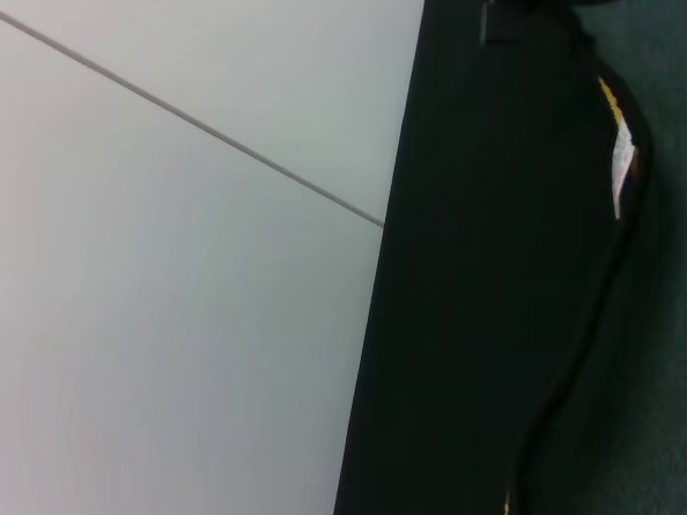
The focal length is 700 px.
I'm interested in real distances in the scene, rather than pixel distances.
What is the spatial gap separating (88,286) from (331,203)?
178 millimetres

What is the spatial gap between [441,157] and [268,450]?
234 mm

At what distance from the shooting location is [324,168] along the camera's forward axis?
0.500m

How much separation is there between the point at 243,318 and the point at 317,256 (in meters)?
0.073

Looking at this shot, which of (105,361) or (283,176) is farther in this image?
(283,176)

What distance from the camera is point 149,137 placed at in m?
0.438

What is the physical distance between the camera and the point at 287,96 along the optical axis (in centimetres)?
51.3

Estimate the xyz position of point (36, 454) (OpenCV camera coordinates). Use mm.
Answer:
(-147, 94, 337)

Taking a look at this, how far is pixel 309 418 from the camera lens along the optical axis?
416mm

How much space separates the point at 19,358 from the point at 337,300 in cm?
19.2

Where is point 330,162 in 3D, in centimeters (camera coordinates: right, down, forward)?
(-1.0, -6.8, 50.5)

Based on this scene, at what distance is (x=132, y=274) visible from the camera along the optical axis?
396mm

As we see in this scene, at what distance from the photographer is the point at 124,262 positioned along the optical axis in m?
0.397

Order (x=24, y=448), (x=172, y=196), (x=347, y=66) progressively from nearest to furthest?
1. (x=24, y=448)
2. (x=172, y=196)
3. (x=347, y=66)

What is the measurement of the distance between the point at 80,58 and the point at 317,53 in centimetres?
18.3

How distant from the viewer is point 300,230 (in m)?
0.466

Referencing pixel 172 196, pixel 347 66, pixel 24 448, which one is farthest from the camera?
pixel 347 66

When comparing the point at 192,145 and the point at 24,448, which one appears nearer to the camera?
the point at 24,448

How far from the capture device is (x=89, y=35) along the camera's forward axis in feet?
1.486

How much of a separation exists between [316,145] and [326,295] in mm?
116

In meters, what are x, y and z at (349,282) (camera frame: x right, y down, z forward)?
(0.004, 0.017, 0.470)

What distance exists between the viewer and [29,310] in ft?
1.184

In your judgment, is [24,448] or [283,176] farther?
[283,176]
